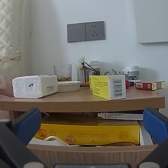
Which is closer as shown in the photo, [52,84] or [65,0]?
[52,84]

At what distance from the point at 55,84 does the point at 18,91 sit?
13.1 centimetres

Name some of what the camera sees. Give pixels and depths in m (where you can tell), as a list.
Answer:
- red packet (149, 85): 0.525 m
- white face mask (49, 141)
- long yellow box (89, 131): 0.452 m
- tissue pack (34, 86): 0.506 m
- yellow medicine box (107, 86): 0.422 m

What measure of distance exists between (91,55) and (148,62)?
0.253 meters

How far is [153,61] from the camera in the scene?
32.31 inches

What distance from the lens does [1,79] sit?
702mm

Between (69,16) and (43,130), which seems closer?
(43,130)

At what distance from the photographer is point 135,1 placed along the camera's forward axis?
31.35 inches

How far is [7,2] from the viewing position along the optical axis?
824 mm

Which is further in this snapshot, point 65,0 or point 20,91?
point 65,0

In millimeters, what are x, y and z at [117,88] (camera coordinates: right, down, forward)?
(72, 10, 419)

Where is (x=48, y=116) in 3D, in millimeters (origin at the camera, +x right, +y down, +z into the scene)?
(-94, 88, 516)

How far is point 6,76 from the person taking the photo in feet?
2.661

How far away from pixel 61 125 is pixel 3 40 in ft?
1.793

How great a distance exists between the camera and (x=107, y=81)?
16.51 inches

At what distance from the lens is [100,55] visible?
0.867 metres

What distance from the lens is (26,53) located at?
2.855 feet

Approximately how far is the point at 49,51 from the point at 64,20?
16.2 cm
